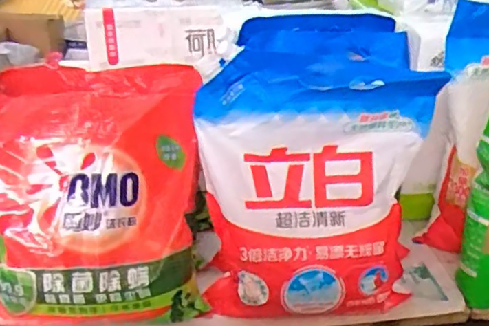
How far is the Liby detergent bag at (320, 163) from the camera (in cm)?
68.1
